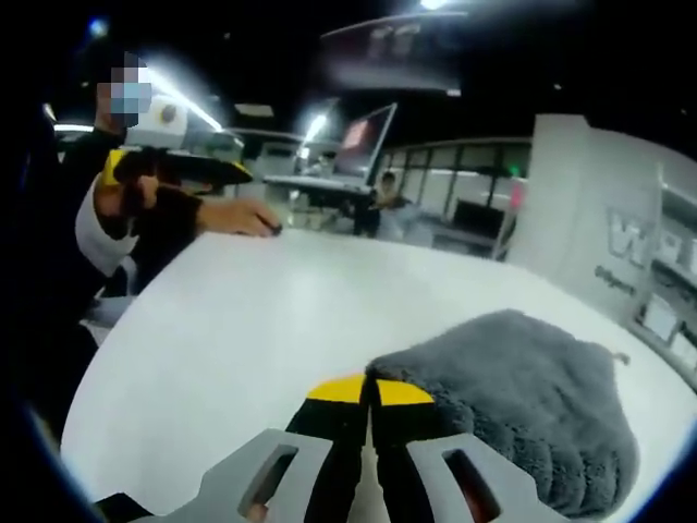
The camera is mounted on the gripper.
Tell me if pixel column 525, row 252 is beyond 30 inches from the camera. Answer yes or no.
Yes

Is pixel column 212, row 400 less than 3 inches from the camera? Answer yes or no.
No

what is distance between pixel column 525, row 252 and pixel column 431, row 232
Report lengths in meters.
1.160 meters

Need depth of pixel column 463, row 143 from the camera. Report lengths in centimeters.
360.7 centimeters

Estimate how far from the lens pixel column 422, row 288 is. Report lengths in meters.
0.361 meters

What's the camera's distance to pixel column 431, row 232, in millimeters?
2091 millimeters

